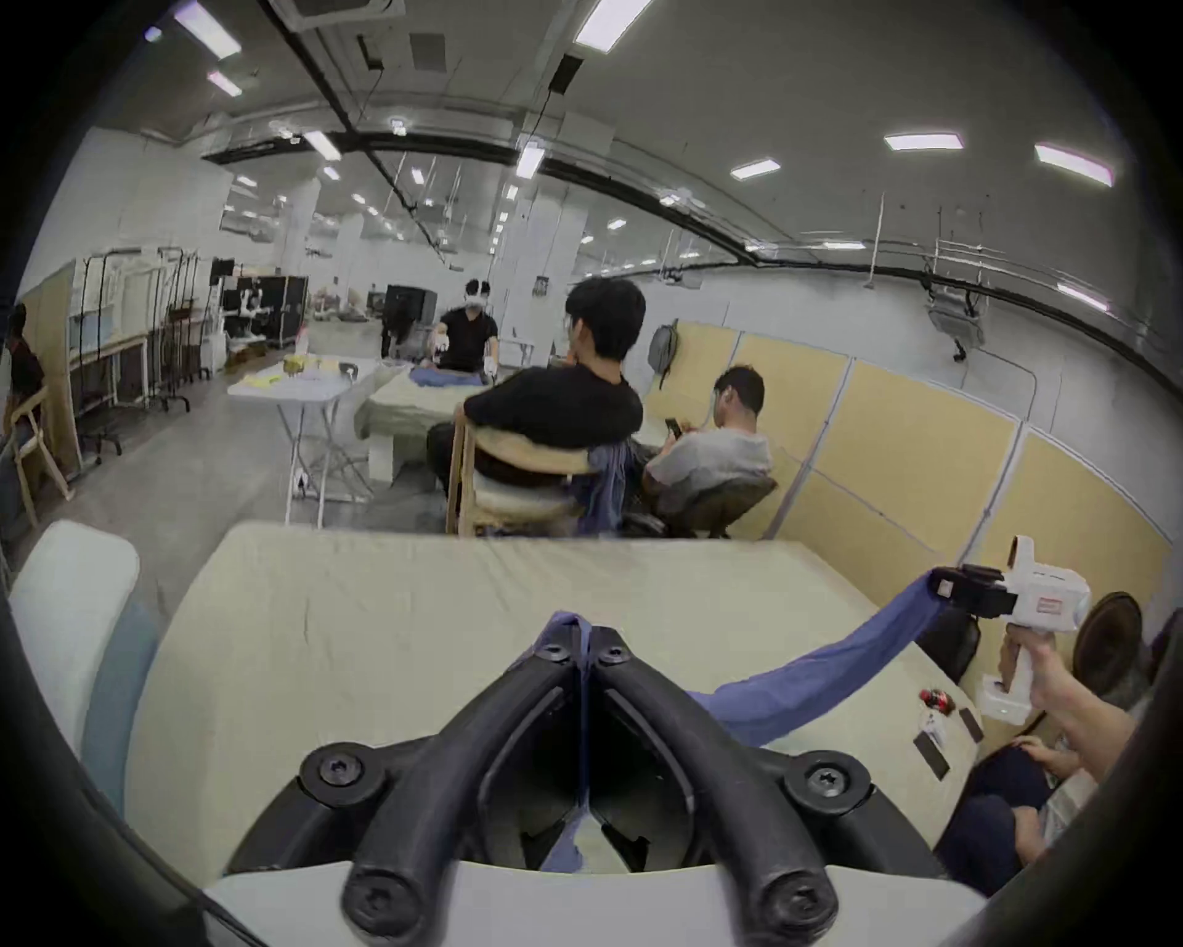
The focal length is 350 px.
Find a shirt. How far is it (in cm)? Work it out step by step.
Location: (704, 459)
Edges: (693, 432), (716, 485)
Apparent span = sqrt((716 - 693)^2 + (485 - 432)^2) = 58 px
Actual span ≈ 21.0 cm
Distance = focal length * actual span / apparent span = 350 * 21.0 / 58 = 126.7 cm
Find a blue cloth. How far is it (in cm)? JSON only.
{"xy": [425, 376], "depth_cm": 214.5}
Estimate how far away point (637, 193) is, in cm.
463.4
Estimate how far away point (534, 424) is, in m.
0.918
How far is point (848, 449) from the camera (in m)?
1.474
